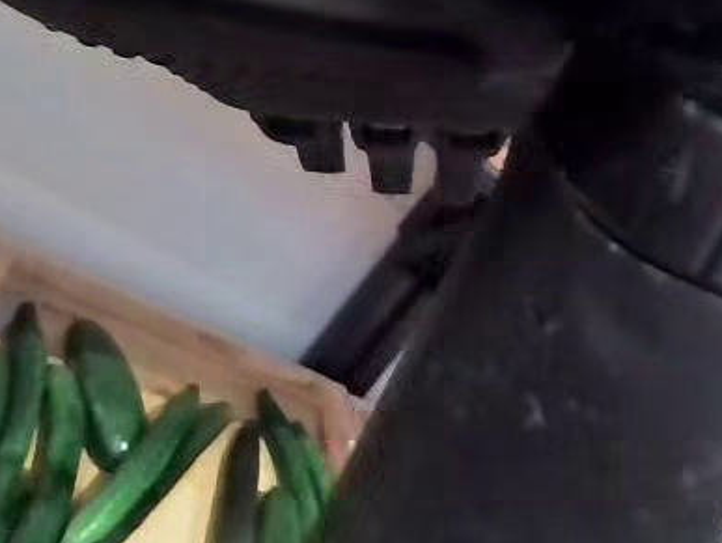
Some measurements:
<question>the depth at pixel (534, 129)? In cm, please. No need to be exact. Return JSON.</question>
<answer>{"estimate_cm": 6}</answer>
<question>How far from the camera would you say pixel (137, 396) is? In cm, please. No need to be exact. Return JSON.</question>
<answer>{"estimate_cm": 55}</answer>
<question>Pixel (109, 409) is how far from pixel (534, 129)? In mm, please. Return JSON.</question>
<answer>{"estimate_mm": 536}</answer>
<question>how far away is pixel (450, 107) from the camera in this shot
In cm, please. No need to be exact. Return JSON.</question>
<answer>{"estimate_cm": 7}</answer>
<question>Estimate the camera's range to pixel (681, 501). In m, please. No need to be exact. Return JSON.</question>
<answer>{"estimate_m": 0.05}</answer>
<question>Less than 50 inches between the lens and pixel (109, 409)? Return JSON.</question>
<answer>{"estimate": true}</answer>
